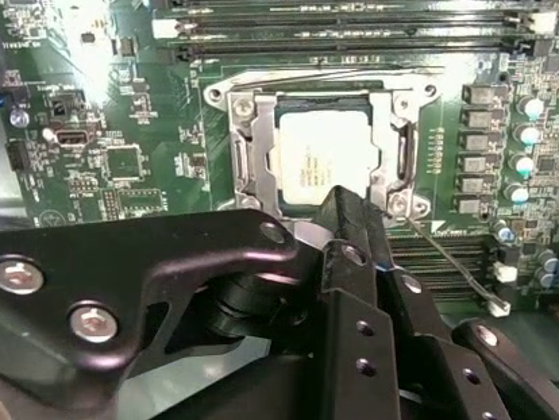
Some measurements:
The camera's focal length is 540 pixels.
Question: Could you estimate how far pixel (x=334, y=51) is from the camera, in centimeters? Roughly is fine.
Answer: Roughly 23 centimeters.

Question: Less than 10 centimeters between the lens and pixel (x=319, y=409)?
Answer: Yes.

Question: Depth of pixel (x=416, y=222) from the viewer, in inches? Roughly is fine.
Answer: Roughly 10 inches.

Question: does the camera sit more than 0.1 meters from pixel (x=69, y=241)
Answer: No.

